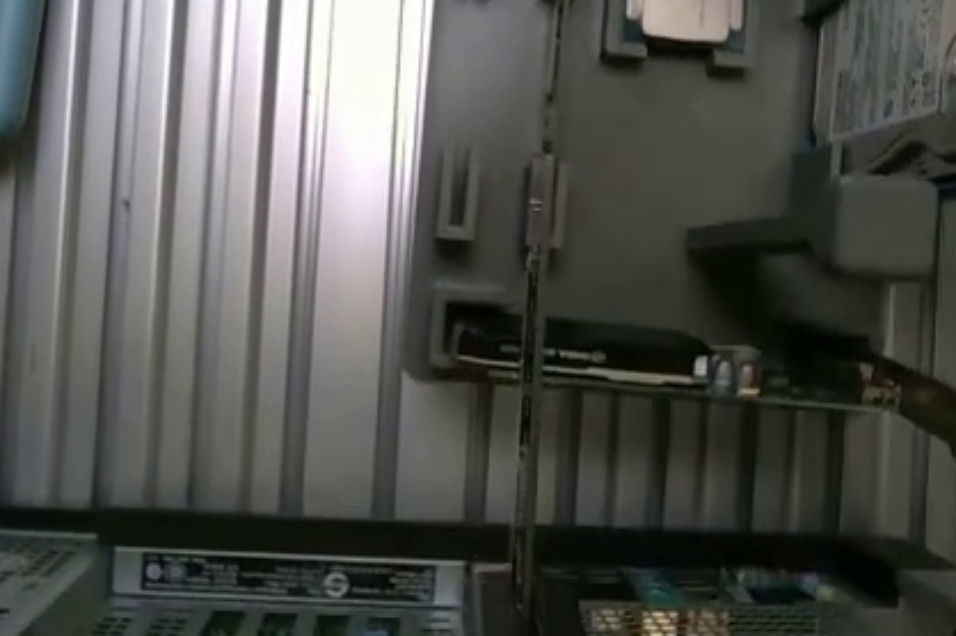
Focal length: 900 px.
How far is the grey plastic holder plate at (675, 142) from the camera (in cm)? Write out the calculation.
Real size ≈ 16.1 cm
Edge pixels: (423, 124), (789, 163)
Apparent size = √((789 − 423)² + (163 − 124)²) = 368 px
Distance = focal length × real size / apparent size = 900 × 16.1 / 368 = 39.4 cm
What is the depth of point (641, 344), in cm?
31.9
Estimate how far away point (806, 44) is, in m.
0.395
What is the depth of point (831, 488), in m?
0.400
